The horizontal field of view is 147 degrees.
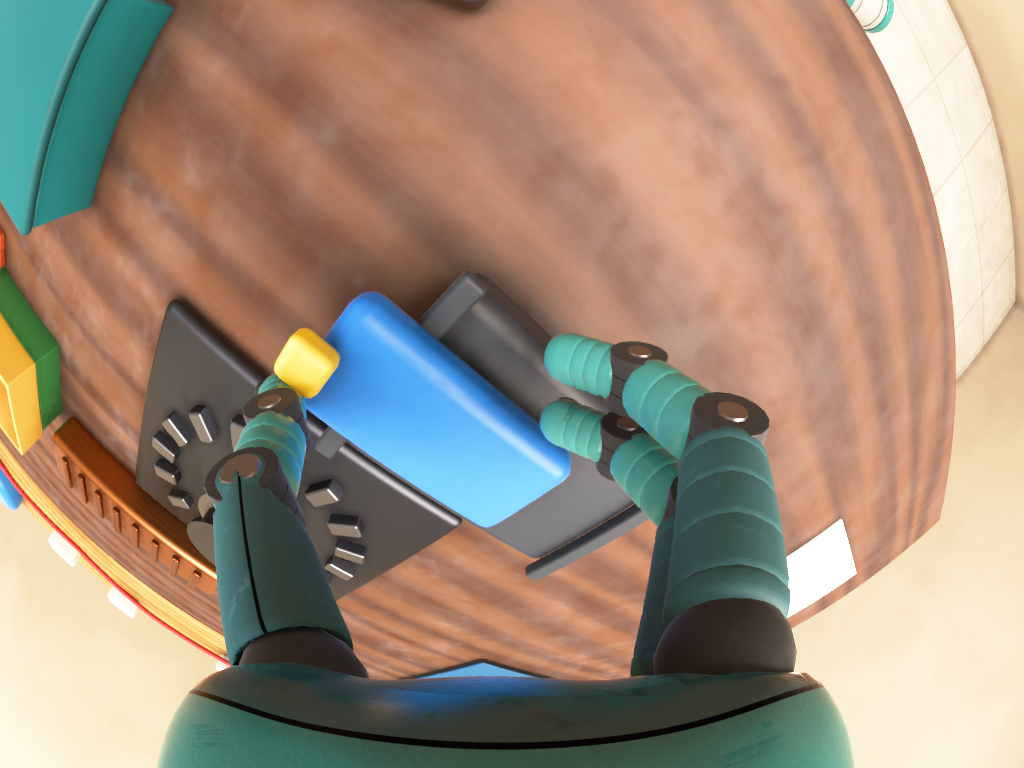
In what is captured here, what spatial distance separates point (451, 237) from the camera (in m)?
0.16

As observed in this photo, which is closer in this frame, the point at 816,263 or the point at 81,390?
the point at 816,263

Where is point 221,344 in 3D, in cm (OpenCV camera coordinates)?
(-15.4, -2.1, 17.1)

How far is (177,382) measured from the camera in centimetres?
17.9

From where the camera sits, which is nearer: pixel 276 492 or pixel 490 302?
pixel 276 492

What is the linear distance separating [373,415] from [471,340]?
4.5 cm

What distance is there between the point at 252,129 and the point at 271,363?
0.393 feet

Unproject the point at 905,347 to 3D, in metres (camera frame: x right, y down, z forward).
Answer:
(0.269, -0.025, 0.176)

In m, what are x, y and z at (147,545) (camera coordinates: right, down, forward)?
(-0.347, 0.154, 0.243)

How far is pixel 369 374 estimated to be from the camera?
126mm

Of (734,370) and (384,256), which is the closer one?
(384,256)

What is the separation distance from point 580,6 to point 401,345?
149mm

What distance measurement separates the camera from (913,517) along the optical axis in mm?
291

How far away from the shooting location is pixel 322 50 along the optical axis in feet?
0.36

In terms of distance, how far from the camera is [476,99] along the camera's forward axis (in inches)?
4.96

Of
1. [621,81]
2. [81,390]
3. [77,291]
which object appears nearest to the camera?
[621,81]

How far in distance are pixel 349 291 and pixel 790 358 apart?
0.23 m

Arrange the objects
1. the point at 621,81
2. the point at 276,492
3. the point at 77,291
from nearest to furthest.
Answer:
the point at 276,492
the point at 621,81
the point at 77,291

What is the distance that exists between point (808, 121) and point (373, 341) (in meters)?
0.21

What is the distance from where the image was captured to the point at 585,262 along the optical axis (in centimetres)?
16.1

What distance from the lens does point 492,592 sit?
0.30m

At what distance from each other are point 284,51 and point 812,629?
77.51 inches

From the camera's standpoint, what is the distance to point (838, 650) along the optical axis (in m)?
0.91
